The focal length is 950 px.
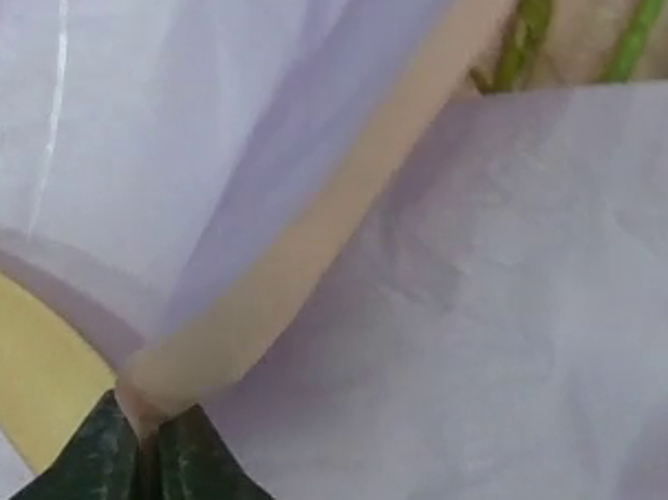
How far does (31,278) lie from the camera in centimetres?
18.3

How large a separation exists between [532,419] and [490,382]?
0.012m

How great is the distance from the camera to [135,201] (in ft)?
0.614

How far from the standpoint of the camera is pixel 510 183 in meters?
0.222

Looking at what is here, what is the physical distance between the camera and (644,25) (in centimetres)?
22.8

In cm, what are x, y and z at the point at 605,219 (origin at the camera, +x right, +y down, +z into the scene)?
(5.8, -0.6, 22.1)

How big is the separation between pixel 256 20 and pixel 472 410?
0.098 meters

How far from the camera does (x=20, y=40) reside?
0.190 meters

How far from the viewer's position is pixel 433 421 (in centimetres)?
22.0

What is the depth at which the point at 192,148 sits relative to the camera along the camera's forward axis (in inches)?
7.37

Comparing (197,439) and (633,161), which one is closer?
(197,439)

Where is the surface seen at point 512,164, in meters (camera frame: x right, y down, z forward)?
(0.038, -0.019, 0.221)

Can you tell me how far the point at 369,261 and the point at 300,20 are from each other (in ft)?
0.196

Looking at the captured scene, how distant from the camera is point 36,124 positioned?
189mm

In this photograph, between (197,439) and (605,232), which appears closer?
(197,439)

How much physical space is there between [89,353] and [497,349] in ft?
0.312

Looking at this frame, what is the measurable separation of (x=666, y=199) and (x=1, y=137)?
142 mm

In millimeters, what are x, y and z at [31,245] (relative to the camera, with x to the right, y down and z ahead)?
(-62, -1, 187)

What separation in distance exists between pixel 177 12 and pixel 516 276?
0.310 ft

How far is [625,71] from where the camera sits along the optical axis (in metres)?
0.229
